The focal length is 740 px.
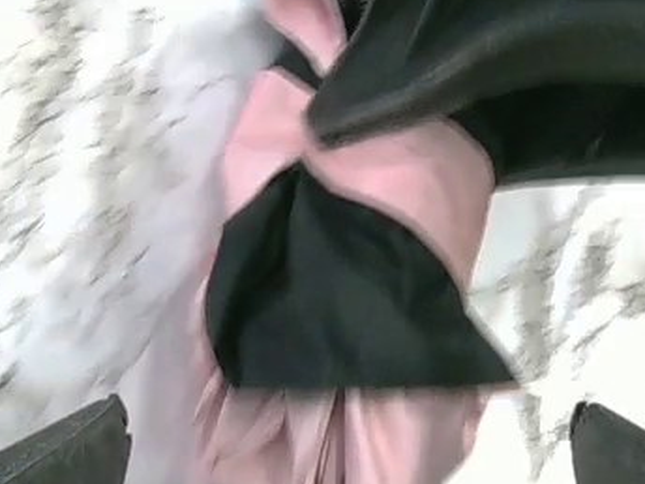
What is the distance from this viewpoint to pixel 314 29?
0.679 ft

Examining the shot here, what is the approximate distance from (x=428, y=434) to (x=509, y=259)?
121 millimetres

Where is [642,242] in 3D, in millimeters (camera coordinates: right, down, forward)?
(133, 0, 297)

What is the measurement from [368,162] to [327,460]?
0.069 metres

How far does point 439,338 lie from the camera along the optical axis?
157 millimetres

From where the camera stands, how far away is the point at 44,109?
191mm

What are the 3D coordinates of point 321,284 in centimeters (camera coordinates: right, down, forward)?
(0.0, 0.9, 15.2)

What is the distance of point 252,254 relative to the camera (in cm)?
15.7

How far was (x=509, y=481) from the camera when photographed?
0.776ft

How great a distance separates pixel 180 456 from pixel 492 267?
0.411 feet

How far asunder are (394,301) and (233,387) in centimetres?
3.8

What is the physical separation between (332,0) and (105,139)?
0.071 meters

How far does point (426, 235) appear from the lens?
0.168 metres

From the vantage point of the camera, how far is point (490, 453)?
235 mm

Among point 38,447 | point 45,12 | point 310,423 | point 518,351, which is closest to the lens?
point 38,447

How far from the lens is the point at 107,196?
194 mm

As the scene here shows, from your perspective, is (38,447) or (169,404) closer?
(38,447)

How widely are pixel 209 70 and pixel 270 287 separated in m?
0.087

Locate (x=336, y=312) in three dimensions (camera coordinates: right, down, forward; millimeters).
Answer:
(3, 14, 149)

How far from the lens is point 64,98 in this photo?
194 millimetres

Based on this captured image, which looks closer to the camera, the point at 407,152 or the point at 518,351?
the point at 407,152

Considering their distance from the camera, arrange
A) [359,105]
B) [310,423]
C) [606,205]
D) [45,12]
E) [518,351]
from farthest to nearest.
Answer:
[606,205] > [518,351] > [45,12] > [359,105] > [310,423]

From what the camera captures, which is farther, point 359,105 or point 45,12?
point 45,12
